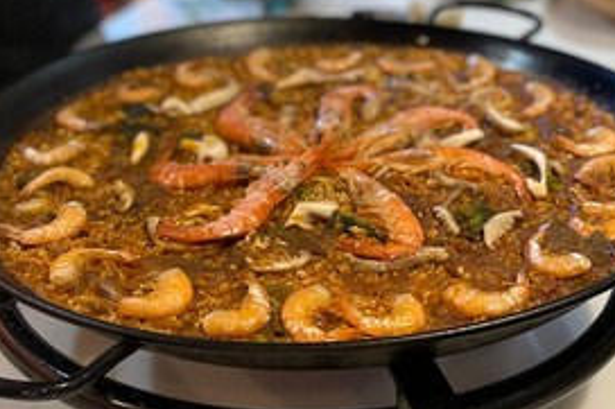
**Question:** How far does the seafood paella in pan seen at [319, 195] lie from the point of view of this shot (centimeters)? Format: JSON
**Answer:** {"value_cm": 83.4}

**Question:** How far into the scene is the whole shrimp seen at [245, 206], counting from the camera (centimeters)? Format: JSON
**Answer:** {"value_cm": 81.0}

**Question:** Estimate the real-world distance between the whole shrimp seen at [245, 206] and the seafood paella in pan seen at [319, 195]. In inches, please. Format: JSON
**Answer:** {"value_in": 2.1}

